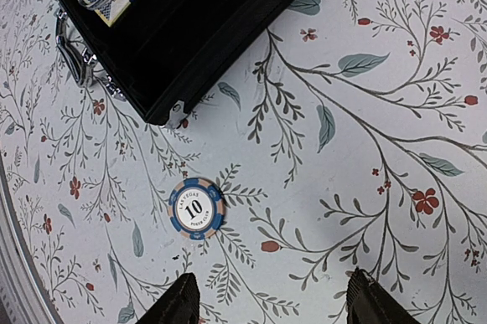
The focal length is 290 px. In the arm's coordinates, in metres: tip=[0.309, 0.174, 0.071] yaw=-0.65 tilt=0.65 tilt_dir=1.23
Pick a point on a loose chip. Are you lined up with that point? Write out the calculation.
Loose chip: pixel (197, 208)
Going straight down, the gripper lands at: (299, 250)
Offset right in the picture ≈ -0.062 m
Offset up in the picture ≈ 0.026 m
Picture right, in the arm's axes = (cos(yaw), sin(yaw)) = (cos(-0.65), sin(-0.65)) = (0.796, -0.605)
Picture up, in the arm's axes = (-sin(yaw), cos(yaw)) = (0.605, 0.796)
Move = offset right × picture right + offset up × picture up = -0.062 × (0.796, -0.605) + 0.026 × (0.605, 0.796) = (-0.034, 0.058) m
New position = tip + move = (0.309, 0.174) + (-0.034, 0.058) = (0.275, 0.232) m
Distance to move = √((-0.034)² + 0.058²) = 0.067 m
Lined up (within 0.02 m)? 0.067 ≥ 0.02, so no
